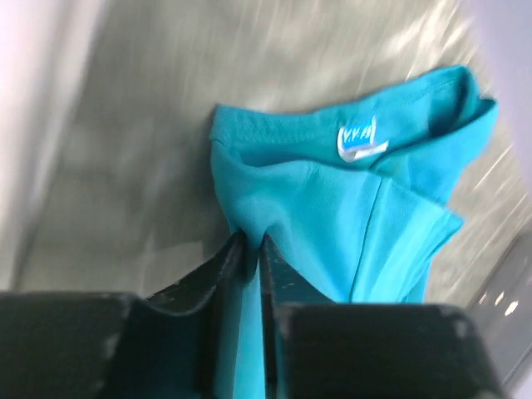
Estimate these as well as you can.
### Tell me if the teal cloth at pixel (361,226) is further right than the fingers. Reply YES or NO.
YES

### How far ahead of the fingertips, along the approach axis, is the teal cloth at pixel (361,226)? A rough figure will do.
It's 4 cm.

